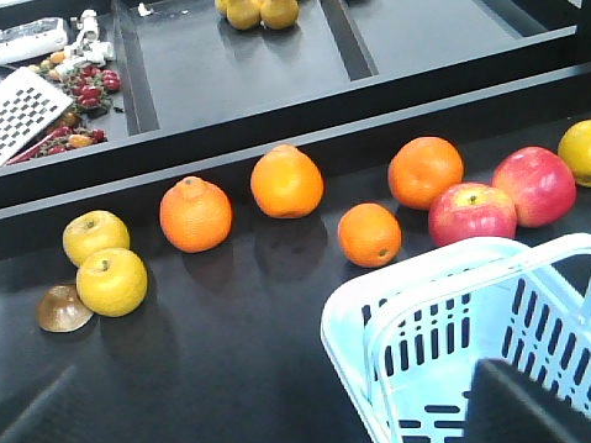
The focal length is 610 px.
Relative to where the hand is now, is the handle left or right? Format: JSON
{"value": "right"}
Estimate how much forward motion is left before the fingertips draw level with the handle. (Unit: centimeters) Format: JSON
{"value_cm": 25.6}
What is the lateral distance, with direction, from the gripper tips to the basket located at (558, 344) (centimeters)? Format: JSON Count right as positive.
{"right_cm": 23.2}
